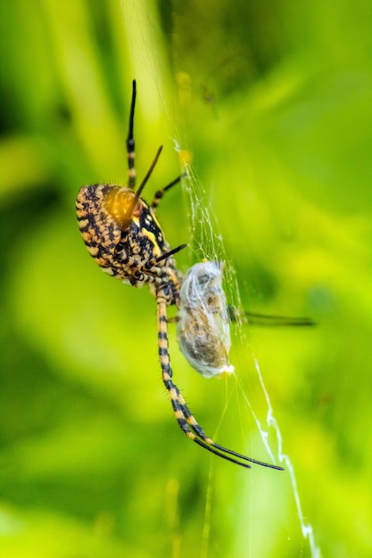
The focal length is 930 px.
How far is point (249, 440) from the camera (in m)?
0.124
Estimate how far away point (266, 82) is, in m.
0.129
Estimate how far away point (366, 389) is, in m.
0.122
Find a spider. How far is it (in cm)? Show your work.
Pixel: (140, 265)
Opposite edges: (132, 86), (228, 460)
Size in pixels = √((228 - 132)² + (460 - 86)²) = 386 px
Real size ≈ 5.2 cm
Distance from the camera = focal length × real size / size in pixels = 930 × 5.2 / 386 = 12.5 cm
